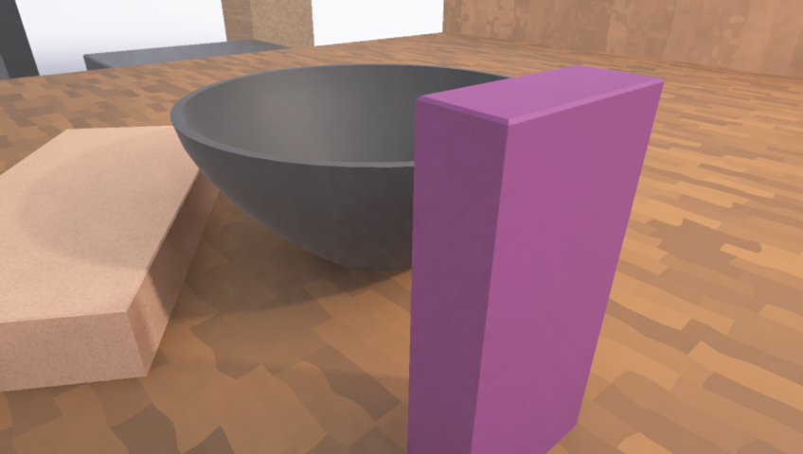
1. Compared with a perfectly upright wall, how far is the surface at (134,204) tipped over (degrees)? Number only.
90
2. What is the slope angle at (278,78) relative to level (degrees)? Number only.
78
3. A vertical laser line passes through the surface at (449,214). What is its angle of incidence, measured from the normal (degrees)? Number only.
90
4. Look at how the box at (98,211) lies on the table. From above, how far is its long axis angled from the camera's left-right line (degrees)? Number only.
80
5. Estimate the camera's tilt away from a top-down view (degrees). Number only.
62
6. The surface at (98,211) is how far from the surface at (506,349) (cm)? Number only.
23
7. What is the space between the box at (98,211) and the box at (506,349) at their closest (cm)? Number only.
11
